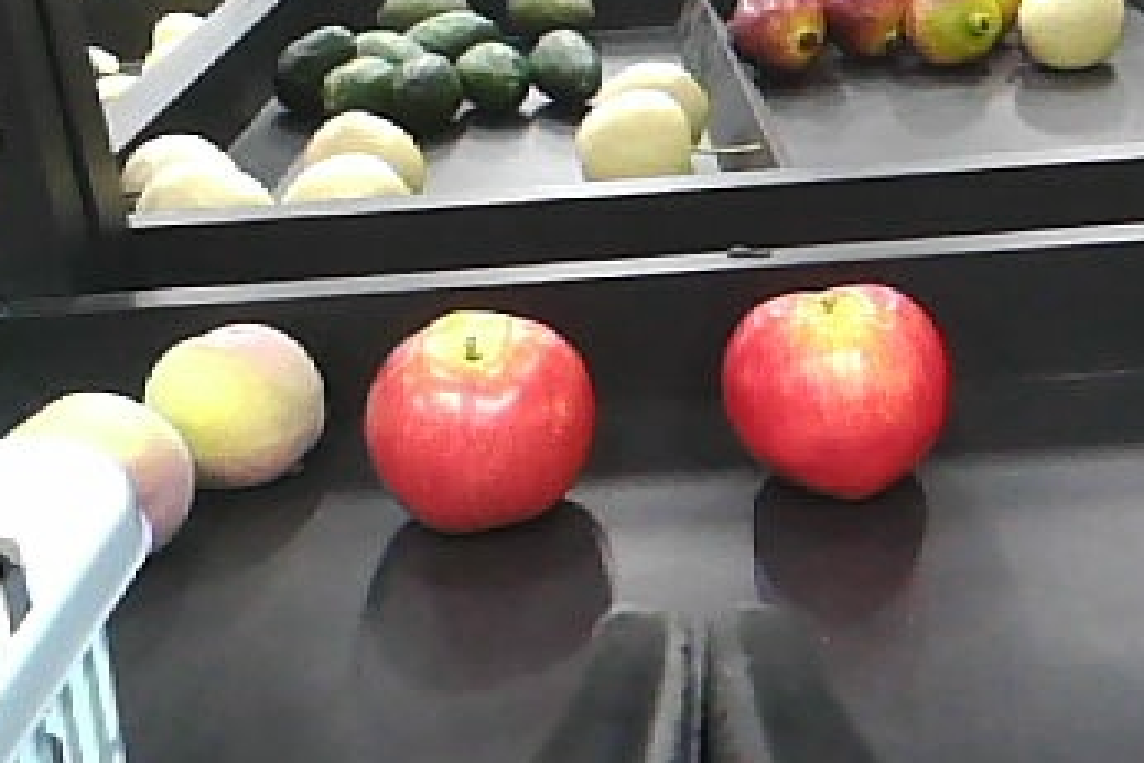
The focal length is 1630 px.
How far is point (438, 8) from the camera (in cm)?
148.9
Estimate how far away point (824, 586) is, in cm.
65.0
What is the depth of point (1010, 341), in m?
0.807
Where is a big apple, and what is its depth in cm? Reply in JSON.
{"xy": [477, 407], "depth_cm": 67.1}
